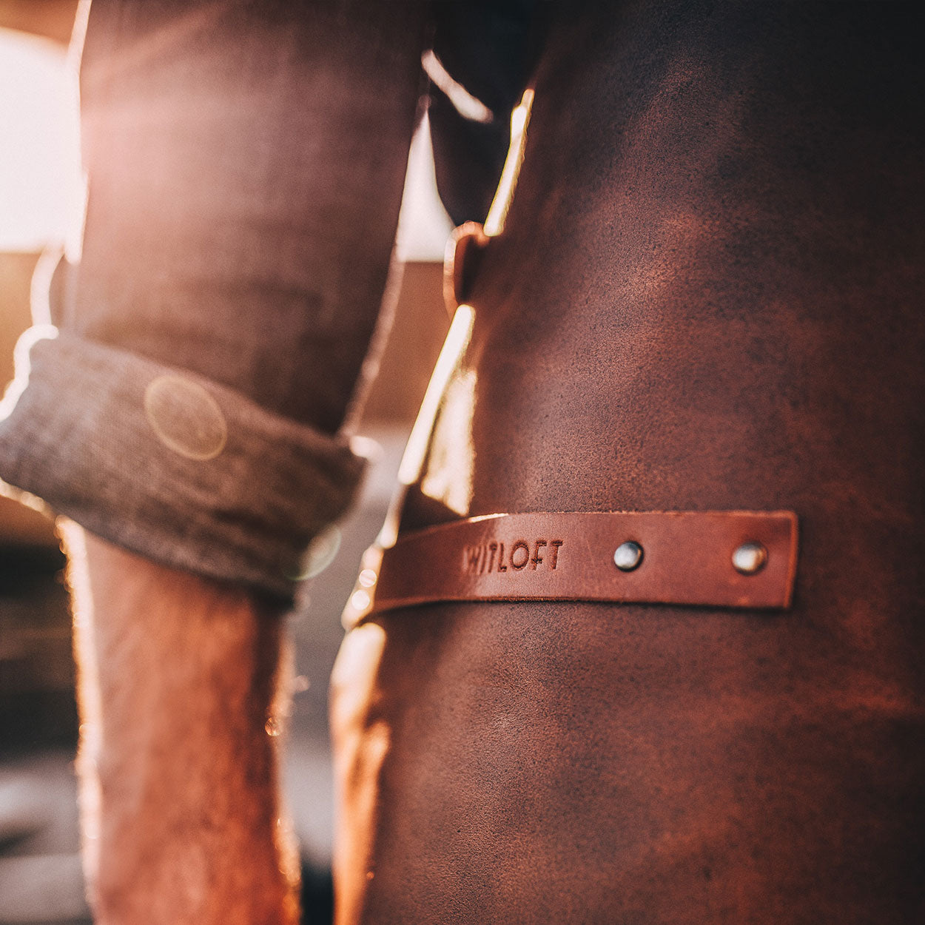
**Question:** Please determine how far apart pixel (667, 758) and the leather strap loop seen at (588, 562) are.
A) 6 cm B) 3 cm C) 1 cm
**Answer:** A)

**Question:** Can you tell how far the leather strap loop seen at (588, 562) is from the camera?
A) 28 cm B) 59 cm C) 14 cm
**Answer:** A)

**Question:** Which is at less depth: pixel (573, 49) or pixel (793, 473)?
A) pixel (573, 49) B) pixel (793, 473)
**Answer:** B)

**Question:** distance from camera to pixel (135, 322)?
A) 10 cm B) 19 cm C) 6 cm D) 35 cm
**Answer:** D)

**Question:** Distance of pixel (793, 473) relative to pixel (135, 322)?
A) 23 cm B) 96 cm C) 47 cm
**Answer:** A)

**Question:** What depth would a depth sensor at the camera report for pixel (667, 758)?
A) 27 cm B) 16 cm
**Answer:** A)

